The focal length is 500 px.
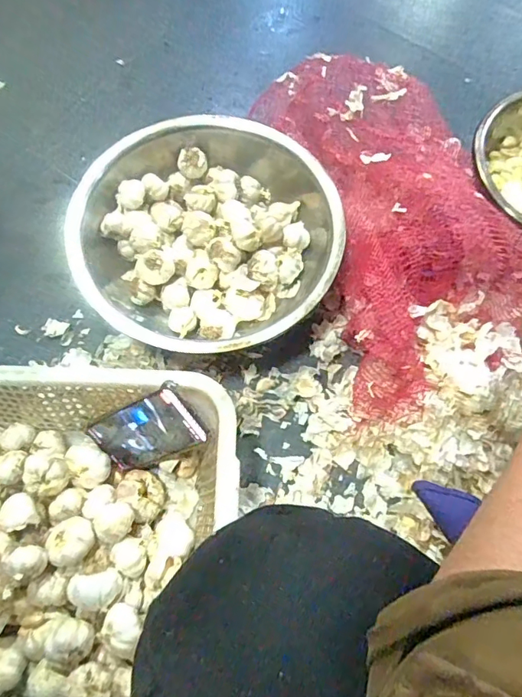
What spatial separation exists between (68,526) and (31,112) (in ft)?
2.198

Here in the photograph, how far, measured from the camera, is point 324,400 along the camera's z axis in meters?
0.655

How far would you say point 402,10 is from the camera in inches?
37.45

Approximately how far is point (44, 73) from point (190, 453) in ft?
2.326

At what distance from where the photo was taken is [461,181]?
2.204ft

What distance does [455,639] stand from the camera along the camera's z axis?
0.172m

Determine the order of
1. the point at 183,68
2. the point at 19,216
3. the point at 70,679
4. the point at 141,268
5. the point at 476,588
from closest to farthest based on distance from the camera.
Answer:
the point at 476,588
the point at 70,679
the point at 141,268
the point at 19,216
the point at 183,68

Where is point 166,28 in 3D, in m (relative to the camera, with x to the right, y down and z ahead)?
(-0.170, -0.575, 0.902)

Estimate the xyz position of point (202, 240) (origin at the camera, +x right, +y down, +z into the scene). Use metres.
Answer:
(-0.081, -0.150, 0.695)

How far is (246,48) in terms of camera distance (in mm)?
900

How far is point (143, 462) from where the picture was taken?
631mm

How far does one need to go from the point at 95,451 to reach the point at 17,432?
9.7 cm

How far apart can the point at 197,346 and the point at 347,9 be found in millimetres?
756

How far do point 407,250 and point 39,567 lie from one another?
555 millimetres

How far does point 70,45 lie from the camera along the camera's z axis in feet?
2.855

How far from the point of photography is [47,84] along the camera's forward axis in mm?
854

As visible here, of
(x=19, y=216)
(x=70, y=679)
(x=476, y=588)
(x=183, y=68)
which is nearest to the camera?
(x=476, y=588)

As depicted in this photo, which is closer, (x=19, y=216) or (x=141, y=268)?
(x=141, y=268)

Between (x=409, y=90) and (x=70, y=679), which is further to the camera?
(x=409, y=90)

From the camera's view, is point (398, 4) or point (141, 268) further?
point (398, 4)

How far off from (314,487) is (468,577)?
1.487 ft

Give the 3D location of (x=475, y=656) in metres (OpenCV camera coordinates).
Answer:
(0.070, 0.101, 0.164)

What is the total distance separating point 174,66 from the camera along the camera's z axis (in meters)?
0.875
